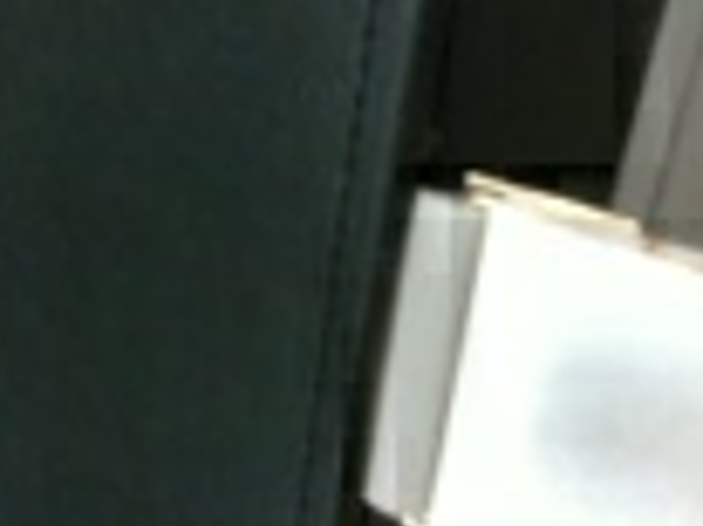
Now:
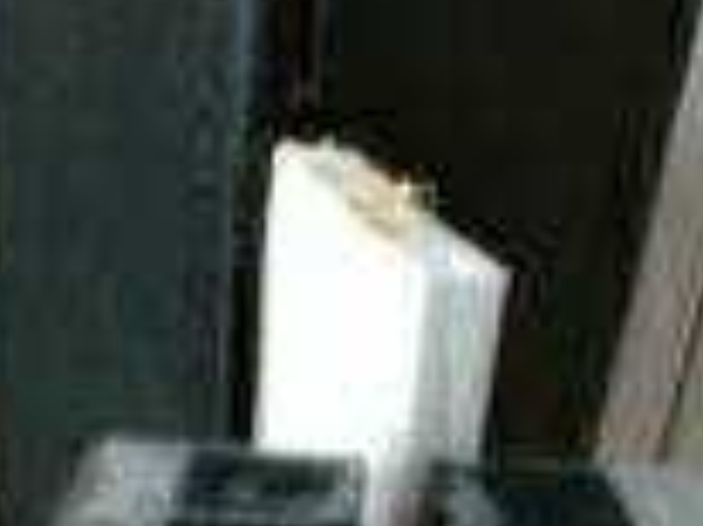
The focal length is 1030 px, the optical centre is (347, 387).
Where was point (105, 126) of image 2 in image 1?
[167, 146]
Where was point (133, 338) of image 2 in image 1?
[210, 328]
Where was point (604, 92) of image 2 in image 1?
[602, 115]
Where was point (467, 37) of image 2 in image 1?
[531, 86]
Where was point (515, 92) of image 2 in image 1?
[553, 122]
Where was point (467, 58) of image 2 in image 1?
[529, 101]
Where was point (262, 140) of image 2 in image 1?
[403, 176]
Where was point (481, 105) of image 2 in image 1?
[533, 134]
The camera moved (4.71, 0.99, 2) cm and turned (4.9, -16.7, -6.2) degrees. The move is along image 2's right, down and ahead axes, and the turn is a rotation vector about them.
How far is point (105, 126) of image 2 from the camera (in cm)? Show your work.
Match in image 1: (167, 146)
Lens distortion: small
Without the rotation = (167, 146) rotated by (-4.9, 16.7, 6.2) degrees = (491, 237)
Disparity in x = 491 - 105 = 386 px
Pixels from centre = 491 - 347 = 144 px
Depth = (focal length * move right - pixels from centre * move ahead) / disparity = (1030 * 4.71 - 144 * 2) / 386 = (4851.3 - 288) / 386 = 4563.3 / 386 = 11.8 cm
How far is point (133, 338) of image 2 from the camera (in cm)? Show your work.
Match in image 1: (210, 328)
Lens distortion: small
Without the rotation = (210, 328) rotated by (-4.9, 16.7, 6.2) degrees = (514, 418)
Disparity in x = 514 - 133 = 381 px
Pixels from centre = 514 - 347 = 167 px
Depth = (focal length * move right - pixels from centre * move ahead) / disparity = (1030 * 4.71 - 167 * 2) / 381 = (4851.3 - 334) / 381 = 4517.3 / 381 = 11.9 cm
